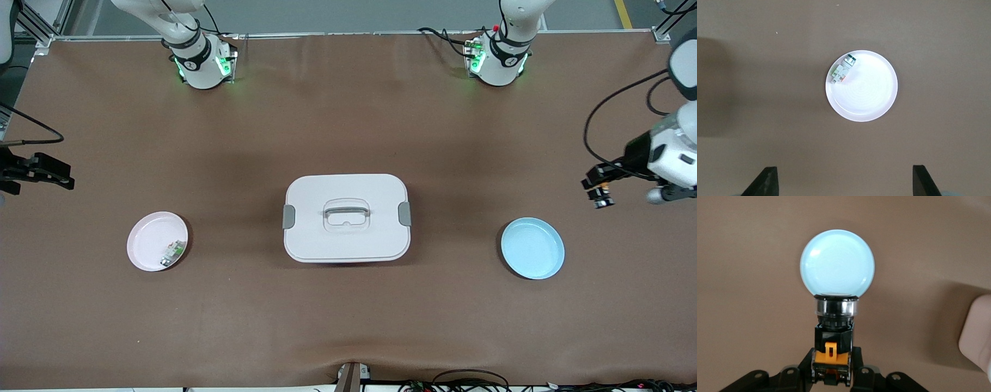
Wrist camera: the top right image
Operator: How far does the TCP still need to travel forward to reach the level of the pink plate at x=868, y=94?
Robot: 441 mm.
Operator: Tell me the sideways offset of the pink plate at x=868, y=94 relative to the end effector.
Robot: Right 36 mm.
